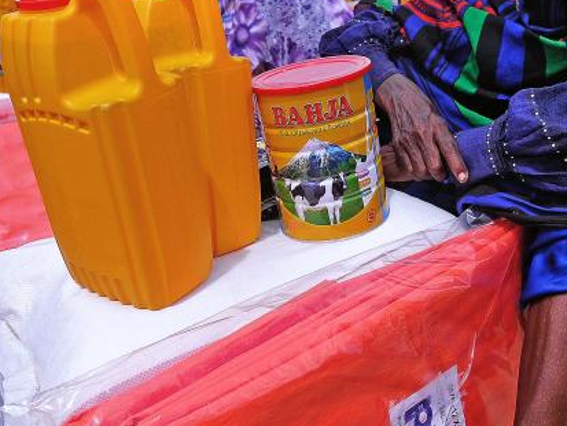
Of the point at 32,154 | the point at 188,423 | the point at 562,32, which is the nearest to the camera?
the point at 188,423

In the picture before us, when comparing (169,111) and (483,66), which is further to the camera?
(483,66)

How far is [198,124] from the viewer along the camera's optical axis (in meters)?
1.23

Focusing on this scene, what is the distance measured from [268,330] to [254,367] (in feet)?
0.35

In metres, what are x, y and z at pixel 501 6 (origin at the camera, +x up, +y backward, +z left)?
(0.56, -1.86, -0.59)

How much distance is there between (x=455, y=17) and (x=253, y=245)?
2.97 feet

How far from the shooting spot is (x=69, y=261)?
4.13 ft

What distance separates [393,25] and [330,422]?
1.14 metres

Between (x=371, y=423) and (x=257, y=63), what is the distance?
6.22 ft

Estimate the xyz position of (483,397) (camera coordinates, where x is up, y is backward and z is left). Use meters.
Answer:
(-0.38, -1.40, -0.41)

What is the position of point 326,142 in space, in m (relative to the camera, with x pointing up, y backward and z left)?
(0.13, -1.28, -0.08)

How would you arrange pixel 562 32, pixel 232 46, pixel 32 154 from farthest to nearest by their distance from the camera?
pixel 232 46 > pixel 562 32 > pixel 32 154

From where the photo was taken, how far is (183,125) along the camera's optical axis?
1149 millimetres

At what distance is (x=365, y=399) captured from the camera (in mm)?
1158

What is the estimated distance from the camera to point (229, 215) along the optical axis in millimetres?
1339

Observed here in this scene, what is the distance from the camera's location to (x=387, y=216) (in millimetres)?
1468

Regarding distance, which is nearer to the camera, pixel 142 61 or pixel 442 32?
pixel 142 61

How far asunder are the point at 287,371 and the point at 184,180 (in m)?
0.35

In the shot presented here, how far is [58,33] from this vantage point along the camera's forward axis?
1.02 m

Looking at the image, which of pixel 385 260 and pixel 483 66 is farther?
pixel 483 66

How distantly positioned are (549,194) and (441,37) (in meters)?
0.57

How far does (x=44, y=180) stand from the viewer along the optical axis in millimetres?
1161

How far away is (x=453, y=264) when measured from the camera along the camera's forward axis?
1289mm
